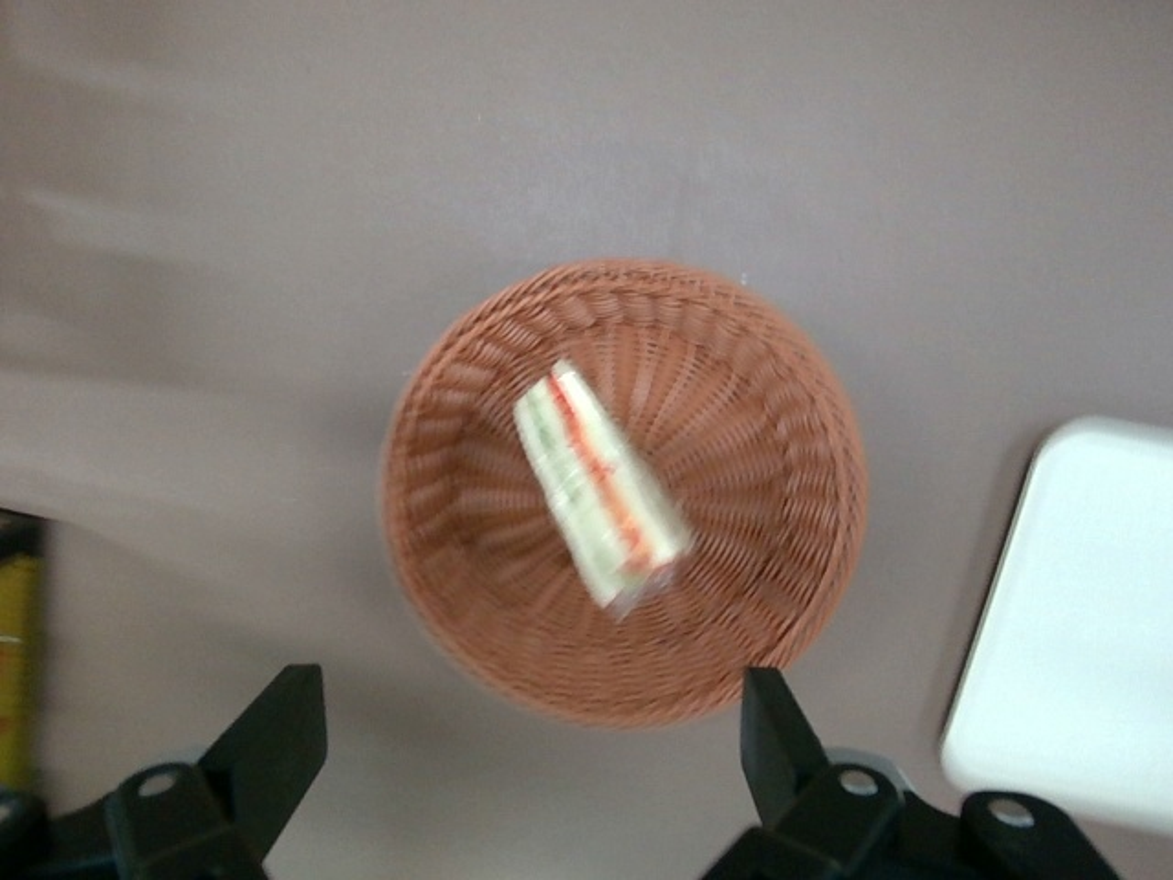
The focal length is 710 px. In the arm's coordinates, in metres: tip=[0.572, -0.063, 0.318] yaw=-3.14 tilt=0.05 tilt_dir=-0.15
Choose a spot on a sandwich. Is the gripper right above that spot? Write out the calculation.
Sandwich: at (594, 486)
Going straight down, the gripper lands at: (587, 480)
Gap right in the picture ≈ 0.004 m
Gap up in the picture ≈ -0.003 m
Picture right, in the arm's axes = (cos(yaw), sin(yaw)) = (cos(-3.14), sin(-3.14)) = (-1.000, -0.002)
Picture up, in the arm's axes = (-sin(yaw), cos(yaw)) = (0.002, -1.000)
Move = gap right * picture right + gap up * picture up = 0.004 * (-1.000, -0.002) + (-0.003) * (0.002, -1.000) = (-0.004, 0.003) m
New position = tip + move = (0.572, -0.063) + (-0.004, 0.003) = (0.568, -0.060) m
Length of the move = sqrt((-0.004)^2 + 0.003^2) = 0.005 m
Lined up (within 0.02 m)? 0.005 < 0.02, so yes
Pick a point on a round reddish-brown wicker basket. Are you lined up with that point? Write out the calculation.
Round reddish-brown wicker basket: at (807, 549)
Going straight down, the gripper lands at: (587, 480)
Gap right in the picture ≈ 0.135 m
Gap up in the picture ≈ -0.056 m
Picture right, in the arm's axes = (cos(yaw), sin(yaw)) = (cos(-3.14), sin(-3.14)) = (-1.000, -0.002)
Picture up, in the arm's axes = (-sin(yaw), cos(yaw)) = (0.002, -1.000)
Move = gap right * picture right + gap up * picture up = 0.135 * (-1.000, -0.002) + (-0.056) * (0.002, -1.000) = (-0.135, 0.056) m
New position = tip + move = (0.572, -0.063) + (-0.135, 0.056) = (0.437, -0.007) m
Length of the move = sqrt((-0.135)^2 + 0.056^2) = 0.146 m
Lined up (within 0.02 m)? 0.146 >= 0.02, so no
